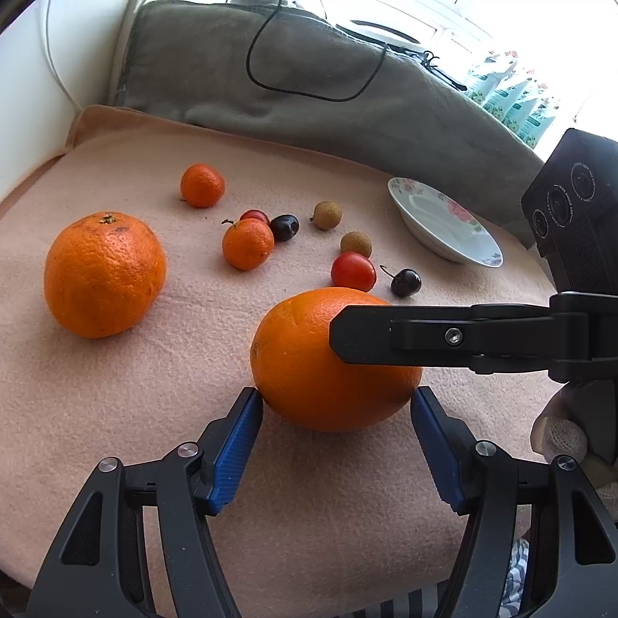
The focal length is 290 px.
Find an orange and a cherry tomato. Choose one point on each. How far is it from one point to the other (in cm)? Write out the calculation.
Orange: at (301, 378), depth ≈ 10.2 cm
Cherry tomato: at (354, 271), depth ≈ 20.5 cm
Difference in the image plane ≈ 5.9 cm
Depth difference = 20.5 − 10.2 = 10.3 cm
Straight-line distance = √(difference in the image plane² + depth difference²) = √(5.9² + 10.3²) = 11.9 cm
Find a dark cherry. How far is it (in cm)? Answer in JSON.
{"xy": [283, 226], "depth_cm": 22.2}
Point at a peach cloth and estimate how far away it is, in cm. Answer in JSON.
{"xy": [333, 524], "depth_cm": 11.0}
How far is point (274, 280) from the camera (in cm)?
20.0
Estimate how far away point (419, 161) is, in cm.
37.8
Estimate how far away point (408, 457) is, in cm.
14.8
